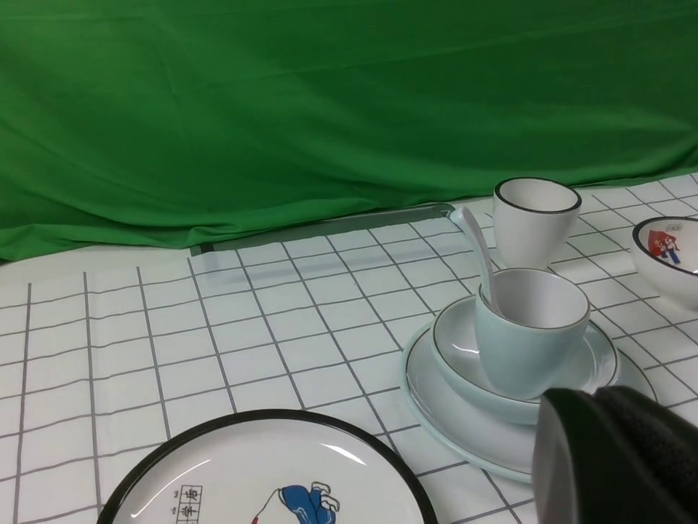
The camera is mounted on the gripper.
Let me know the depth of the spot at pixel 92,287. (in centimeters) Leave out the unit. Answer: 59.8
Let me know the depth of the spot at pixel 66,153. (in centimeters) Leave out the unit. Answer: 61.9
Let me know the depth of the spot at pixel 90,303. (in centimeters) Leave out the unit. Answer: 57.6
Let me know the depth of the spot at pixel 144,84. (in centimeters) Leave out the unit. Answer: 61.1
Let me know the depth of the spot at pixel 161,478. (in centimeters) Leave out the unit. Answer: 40.1
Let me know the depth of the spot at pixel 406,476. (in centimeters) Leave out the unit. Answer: 39.8
